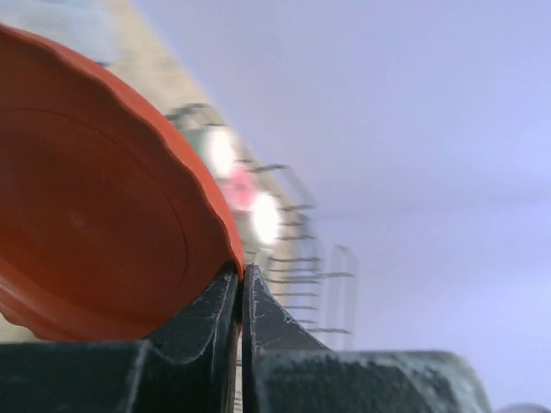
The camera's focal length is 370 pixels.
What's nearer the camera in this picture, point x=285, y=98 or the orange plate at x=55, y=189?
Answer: orange plate at x=55, y=189
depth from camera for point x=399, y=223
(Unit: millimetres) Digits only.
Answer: 1061
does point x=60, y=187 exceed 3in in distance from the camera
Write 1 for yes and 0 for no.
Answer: 1
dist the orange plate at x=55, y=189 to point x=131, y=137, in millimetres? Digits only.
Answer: 49
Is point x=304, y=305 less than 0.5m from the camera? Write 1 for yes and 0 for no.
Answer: 0
